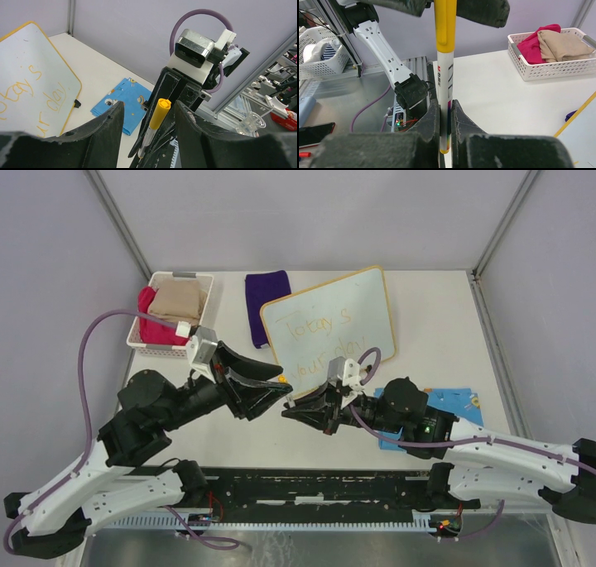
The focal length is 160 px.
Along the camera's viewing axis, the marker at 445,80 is 100 millimeters out.
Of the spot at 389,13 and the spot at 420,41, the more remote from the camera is the spot at 420,41.
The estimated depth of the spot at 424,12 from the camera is 630 millimeters.
